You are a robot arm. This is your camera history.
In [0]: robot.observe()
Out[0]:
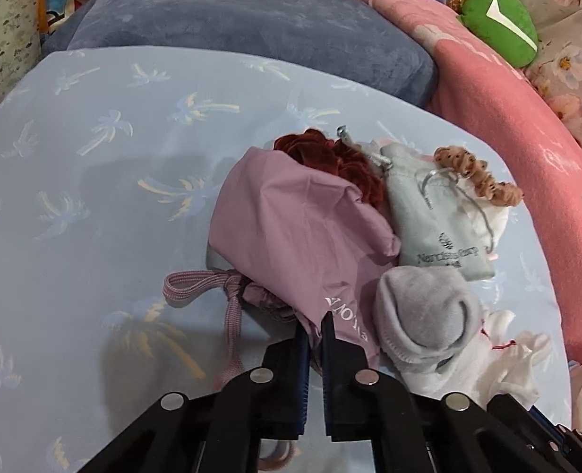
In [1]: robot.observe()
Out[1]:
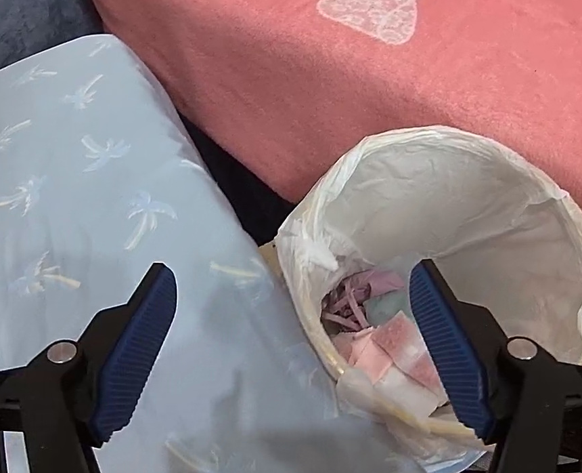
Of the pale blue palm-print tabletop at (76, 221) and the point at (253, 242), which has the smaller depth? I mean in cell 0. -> Looks like the point at (253, 242).
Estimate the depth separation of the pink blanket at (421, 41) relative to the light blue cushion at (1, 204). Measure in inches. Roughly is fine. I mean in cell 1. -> Something like 3in.
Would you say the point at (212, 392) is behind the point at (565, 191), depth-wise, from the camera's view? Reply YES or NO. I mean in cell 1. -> NO
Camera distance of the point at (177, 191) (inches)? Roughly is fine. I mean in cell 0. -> 7in from the camera.
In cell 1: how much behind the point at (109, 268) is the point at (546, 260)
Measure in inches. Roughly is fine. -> Close to 2in.
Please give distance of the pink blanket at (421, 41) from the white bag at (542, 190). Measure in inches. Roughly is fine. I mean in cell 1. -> Best guess: 7in.
